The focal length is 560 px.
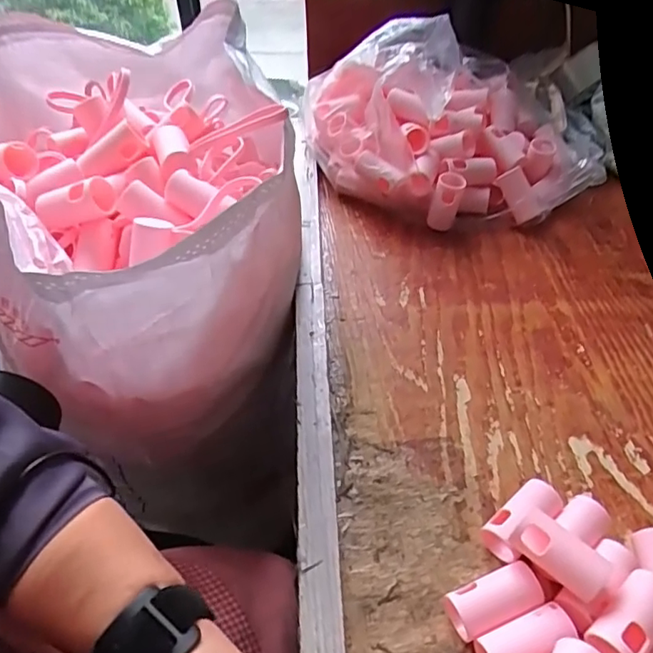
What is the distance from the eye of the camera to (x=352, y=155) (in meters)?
0.68

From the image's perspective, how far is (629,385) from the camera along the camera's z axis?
1.727 ft

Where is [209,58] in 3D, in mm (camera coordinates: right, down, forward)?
(-149, -341, 709)

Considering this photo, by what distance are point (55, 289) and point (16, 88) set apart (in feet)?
1.26

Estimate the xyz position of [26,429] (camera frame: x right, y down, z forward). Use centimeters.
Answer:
(-15.7, 5.4, 29.1)

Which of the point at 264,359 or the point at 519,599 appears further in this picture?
the point at 264,359

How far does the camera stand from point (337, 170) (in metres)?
0.71

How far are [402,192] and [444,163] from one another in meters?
0.06

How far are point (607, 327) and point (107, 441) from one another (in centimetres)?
50.7

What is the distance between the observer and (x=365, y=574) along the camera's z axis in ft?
1.36

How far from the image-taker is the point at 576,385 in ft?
1.73

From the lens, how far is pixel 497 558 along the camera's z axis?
0.42 meters

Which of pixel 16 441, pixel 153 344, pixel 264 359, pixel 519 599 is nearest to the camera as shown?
pixel 16 441

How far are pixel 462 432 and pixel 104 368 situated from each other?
0.30 m

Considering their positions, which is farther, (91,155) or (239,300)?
(91,155)

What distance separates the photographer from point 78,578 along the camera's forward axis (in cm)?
25.6

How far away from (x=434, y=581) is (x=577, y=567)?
103 mm

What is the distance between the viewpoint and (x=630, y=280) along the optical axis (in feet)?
2.01

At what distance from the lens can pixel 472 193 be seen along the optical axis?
672 mm

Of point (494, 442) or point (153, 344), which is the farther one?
point (494, 442)

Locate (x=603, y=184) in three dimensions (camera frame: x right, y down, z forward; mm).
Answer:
(367, -188, 739)

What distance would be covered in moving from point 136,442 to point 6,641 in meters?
0.27

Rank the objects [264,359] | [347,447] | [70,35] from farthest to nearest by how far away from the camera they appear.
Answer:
[70,35] > [264,359] > [347,447]
